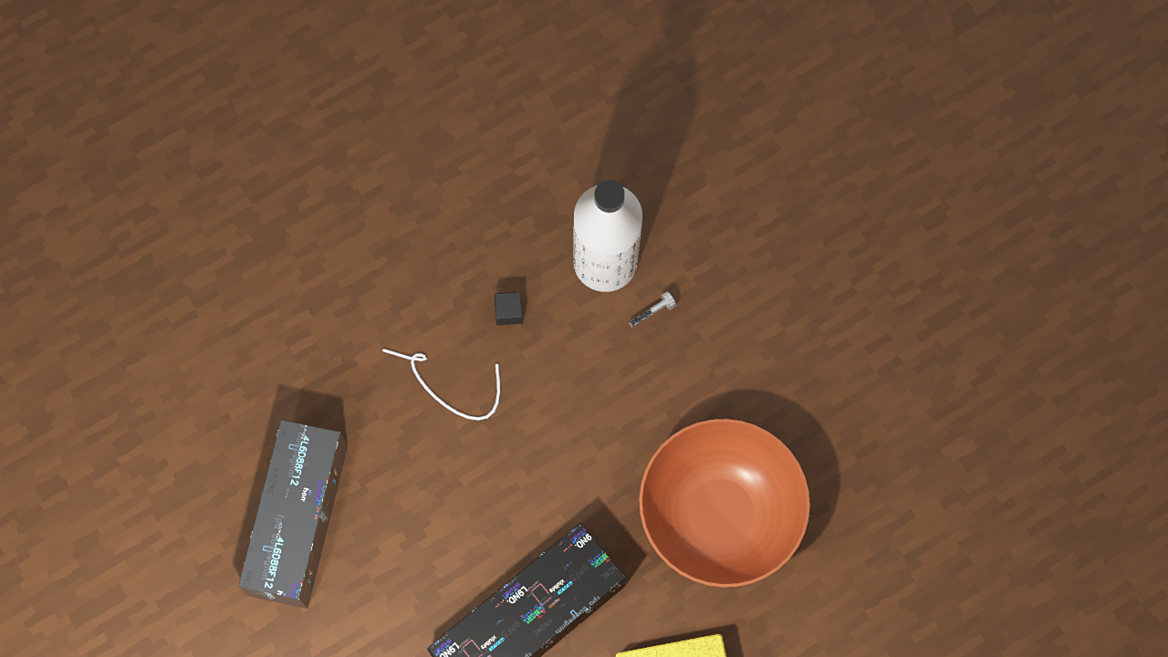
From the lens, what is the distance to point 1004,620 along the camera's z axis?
207.9 cm

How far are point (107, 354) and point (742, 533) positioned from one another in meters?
0.704

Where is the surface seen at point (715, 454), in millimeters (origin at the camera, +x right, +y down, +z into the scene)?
(139, 133, 2108)

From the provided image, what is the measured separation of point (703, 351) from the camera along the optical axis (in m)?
2.154

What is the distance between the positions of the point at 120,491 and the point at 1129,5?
1239 millimetres

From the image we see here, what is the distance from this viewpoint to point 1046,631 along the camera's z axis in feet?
6.812

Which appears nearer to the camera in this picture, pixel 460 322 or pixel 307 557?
pixel 307 557

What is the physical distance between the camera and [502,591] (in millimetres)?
2015

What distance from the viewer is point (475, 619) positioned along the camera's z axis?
2.007m

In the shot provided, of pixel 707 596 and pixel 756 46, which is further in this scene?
pixel 756 46

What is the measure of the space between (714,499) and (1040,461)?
34.9cm

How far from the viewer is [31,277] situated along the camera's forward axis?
217.0cm

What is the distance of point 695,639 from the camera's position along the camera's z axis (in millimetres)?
2032

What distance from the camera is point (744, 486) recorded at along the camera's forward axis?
211.0cm

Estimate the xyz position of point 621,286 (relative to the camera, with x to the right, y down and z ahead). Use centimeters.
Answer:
(4.1, -4.6, 216.8)

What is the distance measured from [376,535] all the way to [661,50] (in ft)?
2.061
